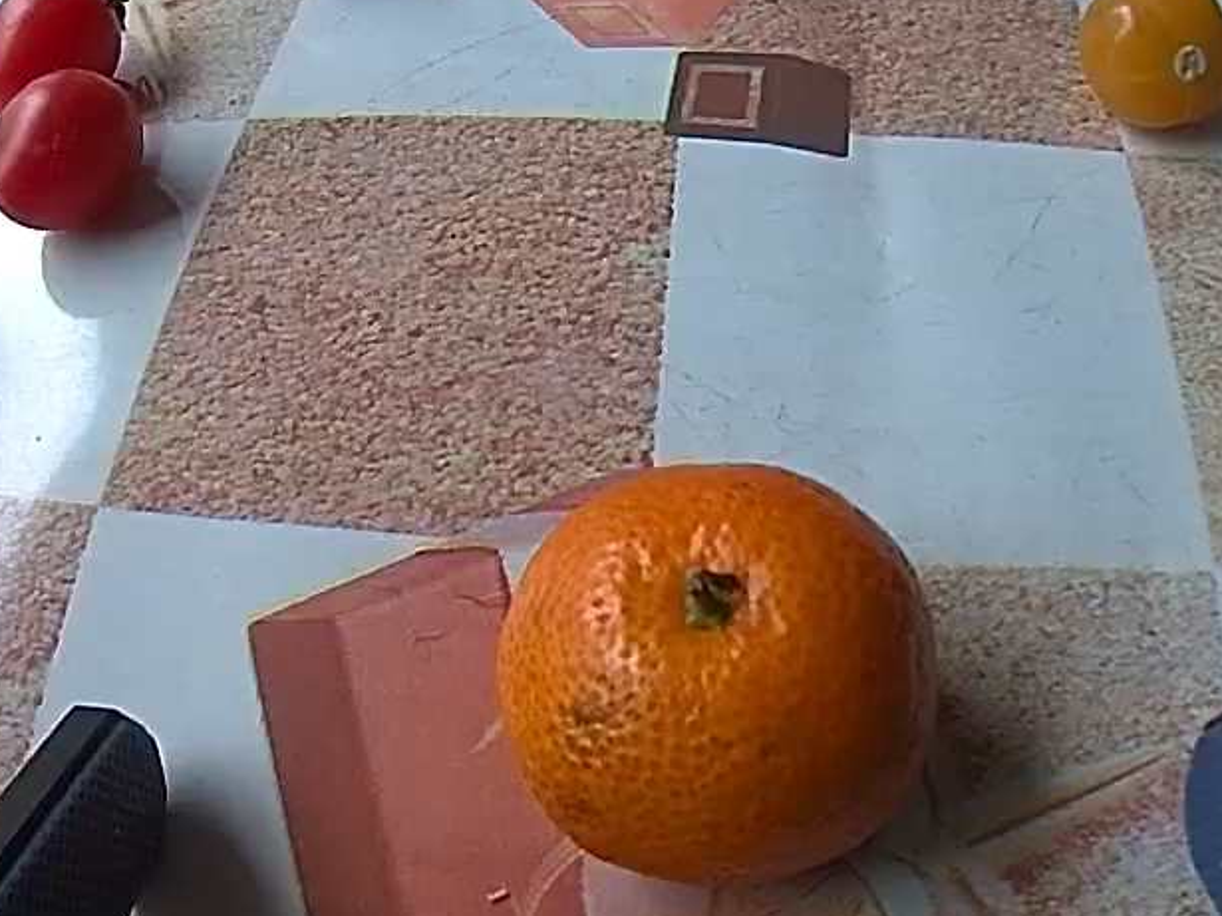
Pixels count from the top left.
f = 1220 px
How wide is the orange at (718, 638), so I know how far to open the claw (cm)?
Answer: 3.5
